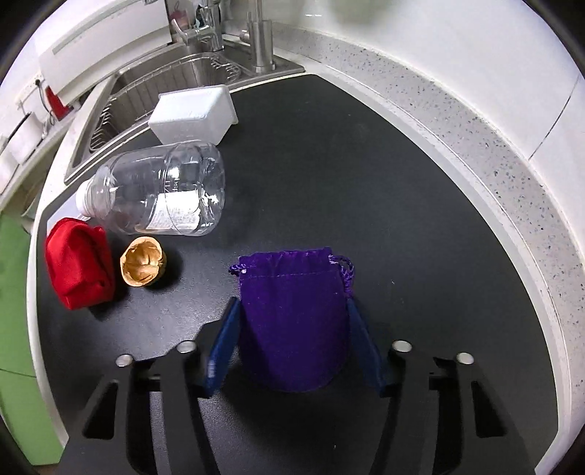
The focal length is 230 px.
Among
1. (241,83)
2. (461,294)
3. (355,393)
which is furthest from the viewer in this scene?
(241,83)

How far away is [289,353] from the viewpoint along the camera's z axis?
0.347ft

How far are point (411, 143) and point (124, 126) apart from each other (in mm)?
589

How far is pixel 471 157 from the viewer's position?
0.557 ft

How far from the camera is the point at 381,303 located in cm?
12.5

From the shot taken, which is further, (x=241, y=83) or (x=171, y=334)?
(x=241, y=83)

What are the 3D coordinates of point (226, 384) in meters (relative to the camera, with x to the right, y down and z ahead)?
(-0.038, 0.076, 0.104)

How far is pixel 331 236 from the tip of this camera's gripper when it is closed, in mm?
52

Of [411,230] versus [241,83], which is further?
[241,83]

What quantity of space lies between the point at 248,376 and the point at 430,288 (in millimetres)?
125

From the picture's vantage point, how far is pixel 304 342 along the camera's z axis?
0.107 m

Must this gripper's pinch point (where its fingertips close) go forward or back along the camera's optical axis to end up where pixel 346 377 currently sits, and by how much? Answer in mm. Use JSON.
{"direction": "back", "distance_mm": 22}

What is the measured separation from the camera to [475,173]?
17.4cm

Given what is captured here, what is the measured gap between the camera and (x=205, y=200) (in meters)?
0.113

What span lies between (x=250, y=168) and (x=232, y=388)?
156mm

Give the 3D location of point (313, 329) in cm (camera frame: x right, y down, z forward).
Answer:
(1.0, 4.1, 10.8)

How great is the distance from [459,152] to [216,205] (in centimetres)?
24.8

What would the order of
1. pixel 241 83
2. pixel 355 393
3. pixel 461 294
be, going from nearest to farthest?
pixel 355 393 → pixel 461 294 → pixel 241 83

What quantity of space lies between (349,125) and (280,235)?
0.143 m

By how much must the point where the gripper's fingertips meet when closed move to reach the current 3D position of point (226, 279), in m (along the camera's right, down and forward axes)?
(-0.042, -0.018, 0.001)

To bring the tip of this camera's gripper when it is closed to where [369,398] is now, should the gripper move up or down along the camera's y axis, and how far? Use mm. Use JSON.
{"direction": "down", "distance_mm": 48}

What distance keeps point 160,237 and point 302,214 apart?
10.4 cm

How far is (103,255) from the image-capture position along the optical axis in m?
0.116

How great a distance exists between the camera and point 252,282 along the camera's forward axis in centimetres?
11.5

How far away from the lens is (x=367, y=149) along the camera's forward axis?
18.0 cm

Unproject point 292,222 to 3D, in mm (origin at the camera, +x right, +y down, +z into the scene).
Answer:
(-2, -17, 147)

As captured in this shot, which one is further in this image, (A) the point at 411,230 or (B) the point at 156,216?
(A) the point at 411,230
